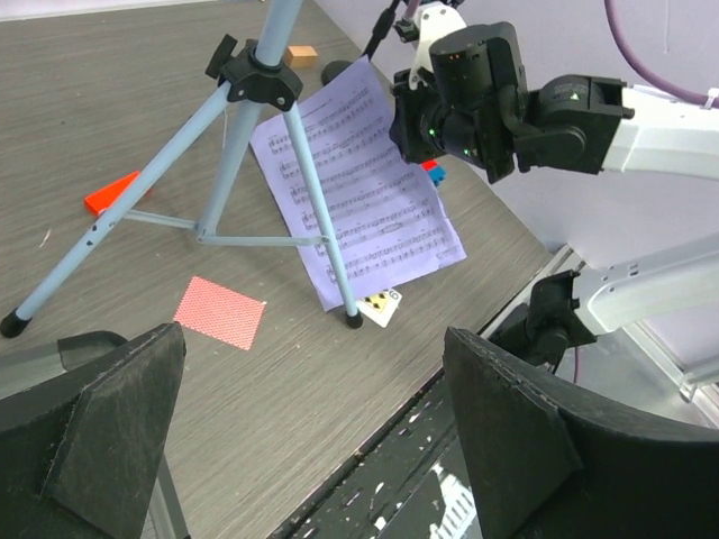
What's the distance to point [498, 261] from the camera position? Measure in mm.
798 mm

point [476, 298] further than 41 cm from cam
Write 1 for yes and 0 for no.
1

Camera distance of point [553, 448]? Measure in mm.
81 mm

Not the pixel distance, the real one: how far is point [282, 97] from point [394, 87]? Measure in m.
0.184 m

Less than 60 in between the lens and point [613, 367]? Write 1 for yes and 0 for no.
1

